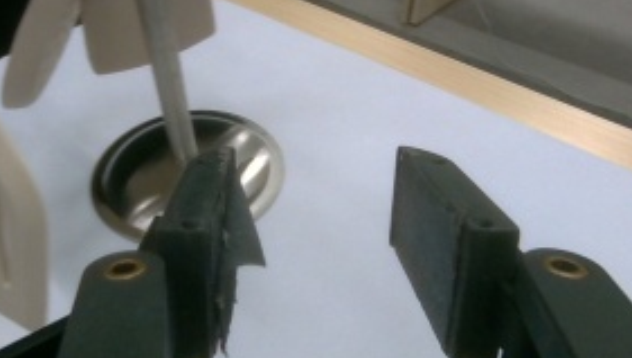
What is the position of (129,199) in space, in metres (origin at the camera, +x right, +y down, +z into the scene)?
(-0.136, 0.015, 0.345)

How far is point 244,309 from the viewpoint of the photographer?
0.297 meters

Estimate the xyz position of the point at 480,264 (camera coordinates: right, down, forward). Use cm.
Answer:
(2.4, 1.3, 7.6)

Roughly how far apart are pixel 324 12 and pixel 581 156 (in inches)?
12.87

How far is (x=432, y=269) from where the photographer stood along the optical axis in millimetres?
86

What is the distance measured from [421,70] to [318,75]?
113 millimetres

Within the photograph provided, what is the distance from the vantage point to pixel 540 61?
173.0 centimetres

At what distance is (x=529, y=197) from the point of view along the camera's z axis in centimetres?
37.5

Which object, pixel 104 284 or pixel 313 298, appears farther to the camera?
pixel 313 298

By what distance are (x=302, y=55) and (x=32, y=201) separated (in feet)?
1.199

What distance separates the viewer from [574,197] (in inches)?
14.86

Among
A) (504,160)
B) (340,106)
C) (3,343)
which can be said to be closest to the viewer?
(3,343)

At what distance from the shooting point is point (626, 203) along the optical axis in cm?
37.5

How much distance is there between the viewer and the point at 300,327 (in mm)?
292

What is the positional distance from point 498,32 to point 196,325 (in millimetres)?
1994

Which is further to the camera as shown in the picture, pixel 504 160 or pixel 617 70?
pixel 617 70

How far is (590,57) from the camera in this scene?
69.42 inches

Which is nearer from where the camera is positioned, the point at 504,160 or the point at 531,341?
the point at 531,341

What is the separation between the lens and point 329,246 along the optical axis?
333 millimetres

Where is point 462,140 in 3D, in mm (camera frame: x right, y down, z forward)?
(119, -32, 415)

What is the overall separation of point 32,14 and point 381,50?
1.202 ft

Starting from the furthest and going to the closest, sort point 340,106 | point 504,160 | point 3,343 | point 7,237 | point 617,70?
point 617,70
point 340,106
point 504,160
point 3,343
point 7,237
